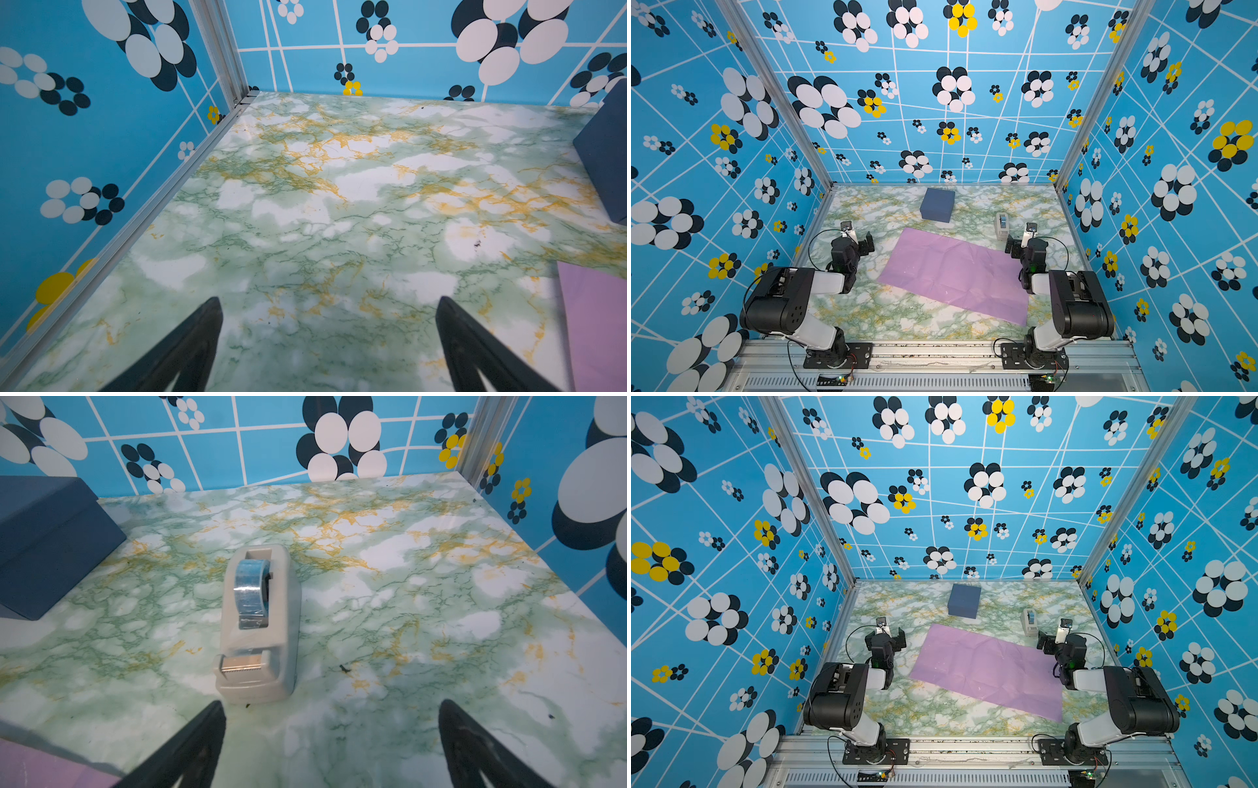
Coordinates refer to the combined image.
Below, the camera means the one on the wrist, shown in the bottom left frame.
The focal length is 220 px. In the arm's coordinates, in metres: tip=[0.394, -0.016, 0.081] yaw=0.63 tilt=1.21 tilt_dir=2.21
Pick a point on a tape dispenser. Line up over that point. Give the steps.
Tape dispenser: at (260, 620)
Spot straight below the gripper: (332, 742)
Error right in the image ≈ -0.053 m
Error up in the image ≈ 0.067 m
Image right, in the arm's axes = (cos(yaw), sin(yaw)) = (cos(0.63), sin(0.63)) = (0.808, 0.589)
Image up, in the arm's axes = (-sin(yaw), cos(yaw)) = (-0.589, 0.808)
Move = error right × image right + error up × image up = -0.053 × (0.808, 0.589) + 0.067 × (-0.589, 0.808) = (-0.082, 0.023) m
Target = tip + move = (0.394, -0.016) + (-0.082, 0.023) = (0.312, 0.007) m
Distance to move = √((-0.082)² + 0.023²) = 0.085 m
Lined up before the move (within 0.02 m)? 0.085 ≥ 0.02, so no
